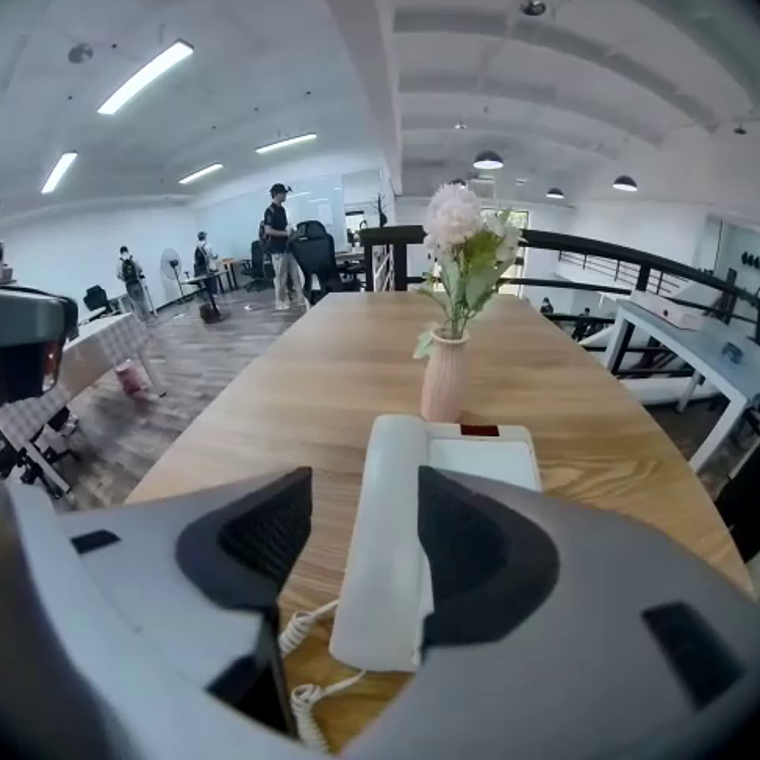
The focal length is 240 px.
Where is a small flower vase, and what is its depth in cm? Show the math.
Position in the image: (444, 383)
Edge pixels: (426, 375), (464, 378)
Span in the image = √((464 − 426)² + (378 − 375)²) = 38 px
Actual span ≈ 4.7 cm
Distance = focal length × actual span / span in the image = 240 × 4.7 / 38 = 29.7 cm
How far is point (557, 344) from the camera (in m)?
0.487
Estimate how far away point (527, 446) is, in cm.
19.1
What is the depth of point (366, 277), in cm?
109.3
